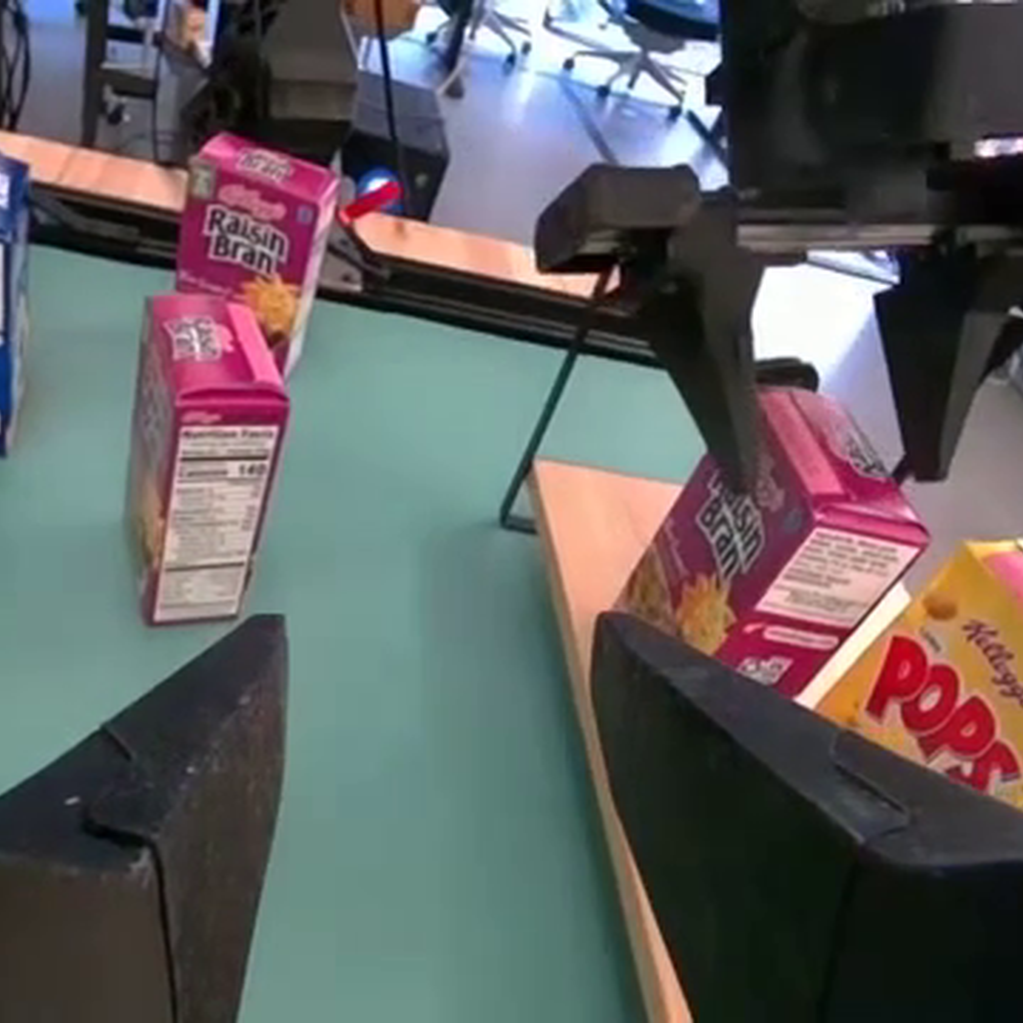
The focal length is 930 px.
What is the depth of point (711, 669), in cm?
8.9
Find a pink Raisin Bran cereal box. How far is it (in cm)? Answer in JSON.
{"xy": [774, 564], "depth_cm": 29.3}
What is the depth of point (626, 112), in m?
4.187
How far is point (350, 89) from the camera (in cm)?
53.5
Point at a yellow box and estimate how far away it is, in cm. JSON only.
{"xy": [1015, 686], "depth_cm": 26.7}
